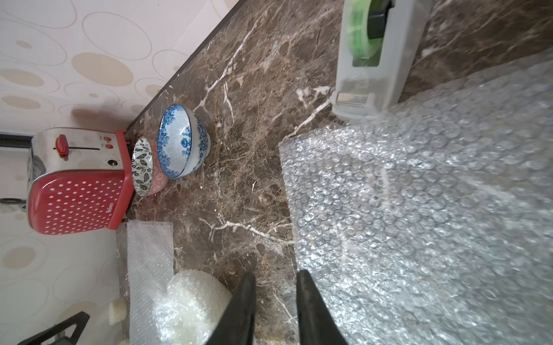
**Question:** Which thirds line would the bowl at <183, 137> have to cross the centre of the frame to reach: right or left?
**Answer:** right

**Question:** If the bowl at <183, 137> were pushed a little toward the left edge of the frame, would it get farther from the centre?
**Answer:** yes

